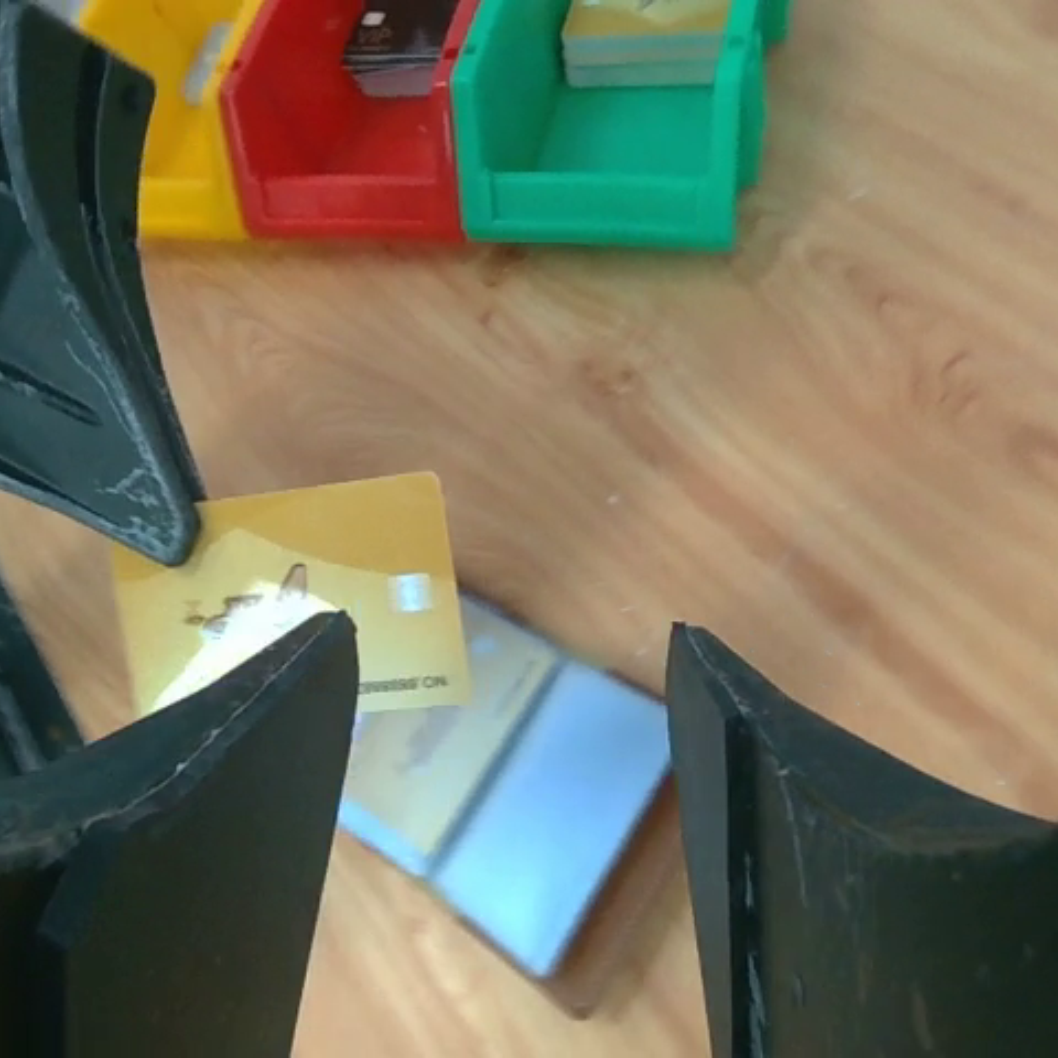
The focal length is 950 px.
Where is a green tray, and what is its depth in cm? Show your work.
Position in the image: (635, 192)
Endpoints: (455, 124), (763, 124)
Span in pixels = 763 − 455 = 308 px
Real span ≈ 13.0 cm
Distance from the camera = focal length × real span / span in pixels = 950 × 13.0 / 308 = 40.1 cm
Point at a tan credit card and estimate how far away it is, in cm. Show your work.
Position in the image: (305, 552)
Endpoints: (123, 632), (455, 586)
Span in pixels = √((455 − 123)² + (632 − 586)²) = 335 px
Real span ≈ 8.3 cm
Distance from the camera = focal length × real span / span in pixels = 950 × 8.3 / 335 = 23.5 cm
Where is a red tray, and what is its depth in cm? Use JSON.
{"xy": [382, 199], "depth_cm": 43.6}
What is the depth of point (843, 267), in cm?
40.2
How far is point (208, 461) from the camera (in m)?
0.455
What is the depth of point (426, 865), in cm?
33.7
